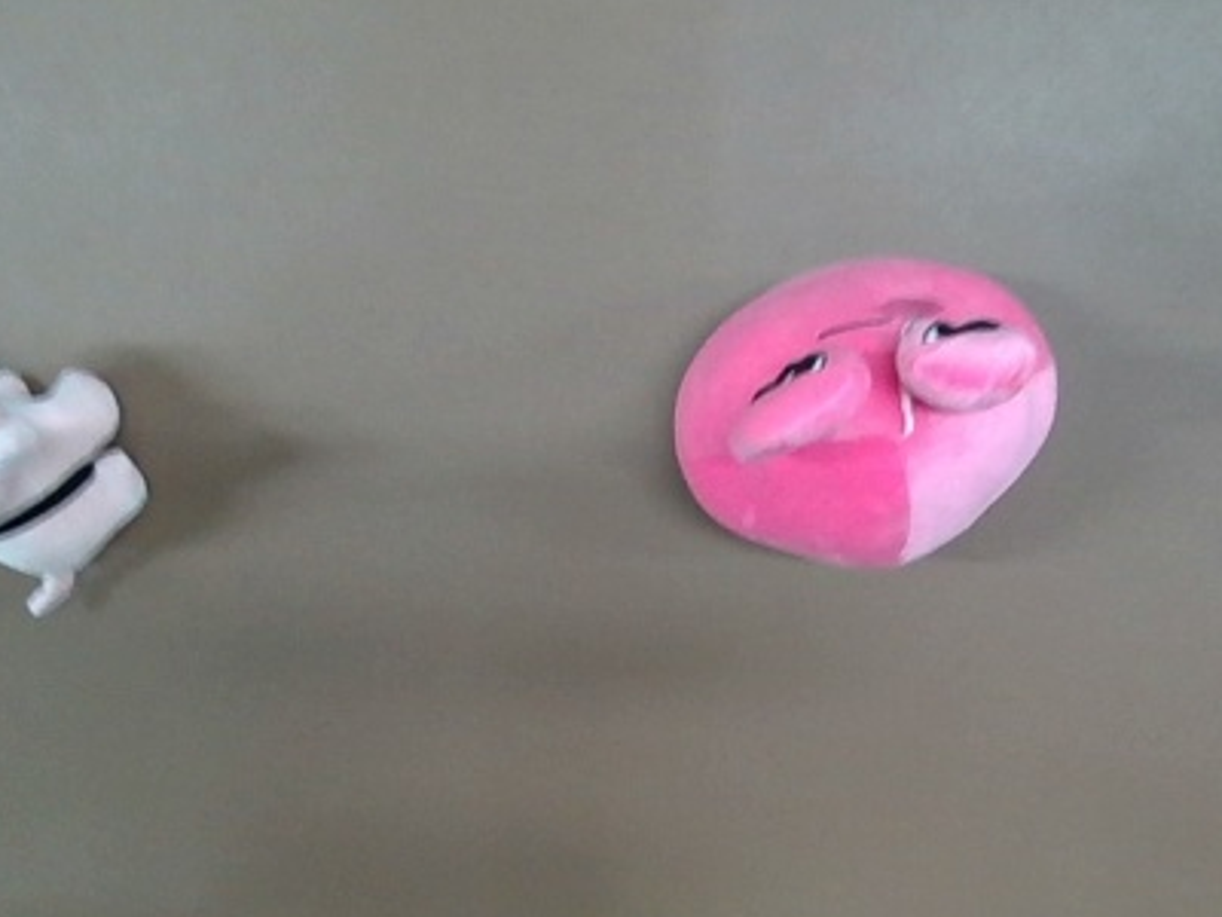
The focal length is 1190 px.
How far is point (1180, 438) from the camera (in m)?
0.66
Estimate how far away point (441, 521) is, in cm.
70.8
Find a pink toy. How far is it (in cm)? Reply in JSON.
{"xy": [869, 401], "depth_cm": 51.1}
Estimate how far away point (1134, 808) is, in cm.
71.1
